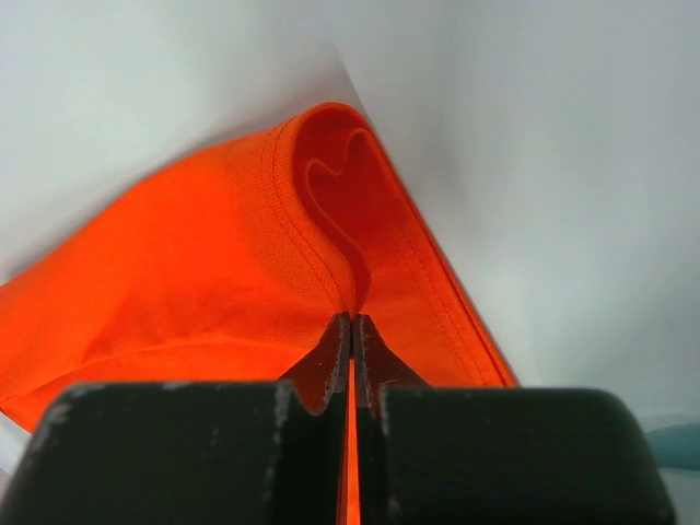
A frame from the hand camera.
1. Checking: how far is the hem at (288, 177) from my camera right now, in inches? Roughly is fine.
Its depth is about 6 inches.
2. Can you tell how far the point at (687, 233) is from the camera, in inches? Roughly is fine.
Roughly 6 inches from the viewpoint.
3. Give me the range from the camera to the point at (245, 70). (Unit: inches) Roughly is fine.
It's about 7 inches away.
